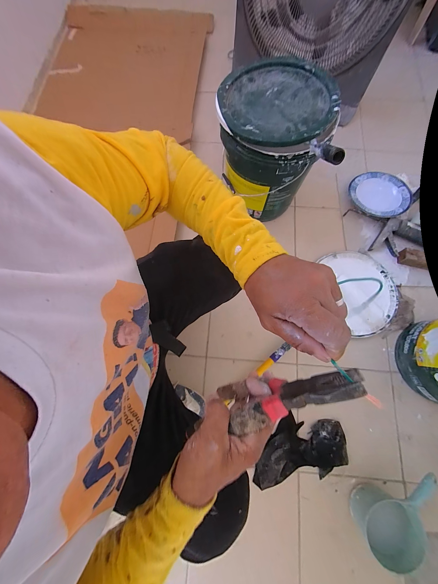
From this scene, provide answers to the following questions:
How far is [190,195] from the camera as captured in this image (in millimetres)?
264

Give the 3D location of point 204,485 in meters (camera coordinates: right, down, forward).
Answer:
(-0.014, 0.182, 0.194)

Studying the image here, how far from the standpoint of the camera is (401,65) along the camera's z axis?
45.47 inches

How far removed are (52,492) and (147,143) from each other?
1.126 ft

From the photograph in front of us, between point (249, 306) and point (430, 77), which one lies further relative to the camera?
point (430, 77)

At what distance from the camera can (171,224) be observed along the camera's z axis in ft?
2.70

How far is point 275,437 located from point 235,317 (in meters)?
0.39

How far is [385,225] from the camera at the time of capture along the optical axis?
0.79 m

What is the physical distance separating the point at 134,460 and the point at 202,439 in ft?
0.83

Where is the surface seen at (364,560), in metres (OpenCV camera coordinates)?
(0.426, 0.784, 0.603)

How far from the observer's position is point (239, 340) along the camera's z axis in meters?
0.72

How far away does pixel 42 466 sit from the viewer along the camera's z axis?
141 millimetres

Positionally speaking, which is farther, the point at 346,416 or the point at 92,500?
the point at 346,416

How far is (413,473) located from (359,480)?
6.66 inches

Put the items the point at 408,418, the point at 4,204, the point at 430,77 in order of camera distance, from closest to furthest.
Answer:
the point at 4,204 < the point at 408,418 < the point at 430,77

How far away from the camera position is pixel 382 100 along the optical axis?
1.07m

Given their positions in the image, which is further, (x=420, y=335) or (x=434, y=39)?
(x=434, y=39)

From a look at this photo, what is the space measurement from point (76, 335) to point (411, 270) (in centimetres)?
105.7

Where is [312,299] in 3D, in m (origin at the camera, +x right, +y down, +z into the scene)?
(0.074, 0.006, 0.165)

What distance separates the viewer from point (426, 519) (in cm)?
59.4

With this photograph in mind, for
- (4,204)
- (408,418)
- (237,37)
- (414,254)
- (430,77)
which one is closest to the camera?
(4,204)

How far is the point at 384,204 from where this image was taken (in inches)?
32.01

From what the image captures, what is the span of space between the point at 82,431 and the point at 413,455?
36.43 inches
